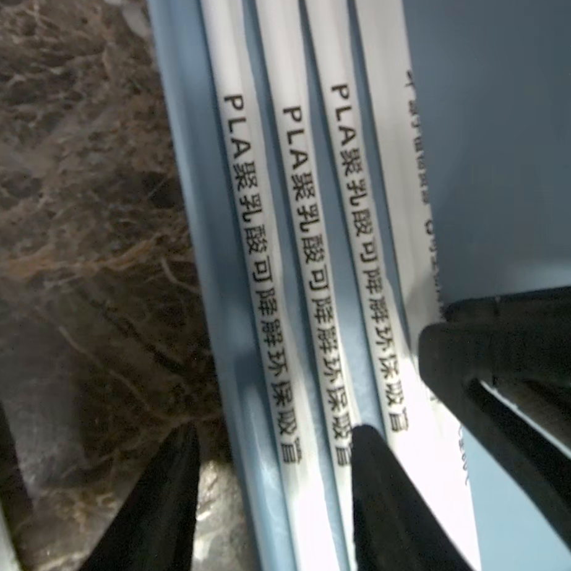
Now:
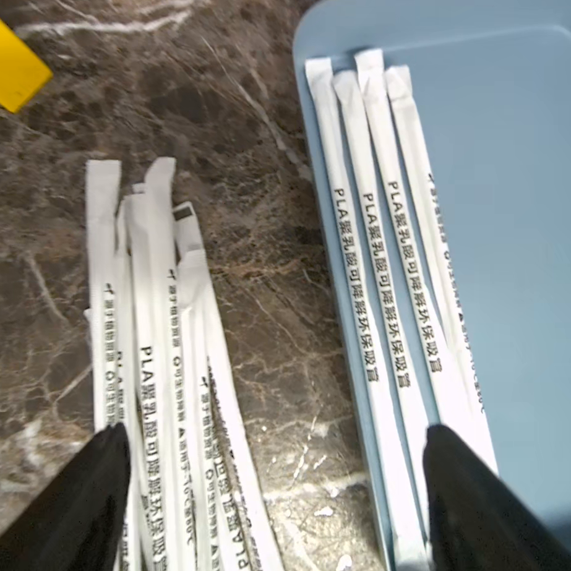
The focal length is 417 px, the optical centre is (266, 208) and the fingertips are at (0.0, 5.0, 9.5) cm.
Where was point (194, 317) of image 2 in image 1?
out of view
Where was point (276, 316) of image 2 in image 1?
[104, 356]
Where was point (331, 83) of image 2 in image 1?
out of view
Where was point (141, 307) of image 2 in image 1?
out of view
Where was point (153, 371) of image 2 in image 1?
out of view
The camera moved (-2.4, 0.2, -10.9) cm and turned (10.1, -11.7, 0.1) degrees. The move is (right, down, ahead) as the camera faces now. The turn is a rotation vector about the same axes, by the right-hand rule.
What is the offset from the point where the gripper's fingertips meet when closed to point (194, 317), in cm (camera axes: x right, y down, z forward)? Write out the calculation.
Match in image 1: out of view, so can't triangulate
Depth by eye ≈ 19.5 cm
Right of the camera ≈ -3.3 cm
Down from the camera ≈ 4.8 cm
From the fingertips = (right, down, depth) − fingertips = (-3.3, 4.8, 19.5) − (0.0, 5.0, 9.5) = (-3.3, -0.2, 10.0) cm
Would the fingertips close on that exact spot? no
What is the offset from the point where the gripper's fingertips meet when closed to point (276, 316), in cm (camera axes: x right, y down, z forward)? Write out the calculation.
Match in image 1: (104, 356)
Lens distortion: small
Without the rotation = (104, 356) rotated by (-10.1, 11.7, -0.1) degrees = (188, 434)
Shift in y = 434 − 316 = 118 px
Pixels from centre = 434 − 208 = 226 px
Depth = (focal length × move down − pixels from centre × move ahead) / shift = (417 × 0.2 − 226 × (-10.9)) / 118 = (83.4 − (-2463.4)) / 118 = 2546.8 / 118 = 21.6 cm
Right of the camera ≈ 0.5 cm
Down from the camera ≈ 5.2 cm
From the fingertips = (right, down, depth) − fingertips = (0.5, 5.2, 21.6) − (0.0, 5.0, 9.5) = (0.5, 0.2, 12.1) cm
Would the fingertips close on that exact spot? no
